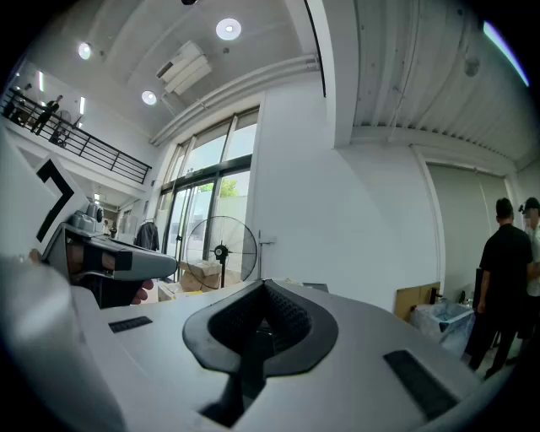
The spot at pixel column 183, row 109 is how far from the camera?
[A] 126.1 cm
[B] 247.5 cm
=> B
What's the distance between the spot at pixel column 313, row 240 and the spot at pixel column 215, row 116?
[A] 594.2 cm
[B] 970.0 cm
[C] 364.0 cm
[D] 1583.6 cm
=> C
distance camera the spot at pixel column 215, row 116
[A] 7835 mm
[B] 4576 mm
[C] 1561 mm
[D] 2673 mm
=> D
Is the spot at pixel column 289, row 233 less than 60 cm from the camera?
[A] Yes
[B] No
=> B
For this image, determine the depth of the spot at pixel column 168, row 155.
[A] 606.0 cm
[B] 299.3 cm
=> B
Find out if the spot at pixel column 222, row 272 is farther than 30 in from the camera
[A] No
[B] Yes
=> B
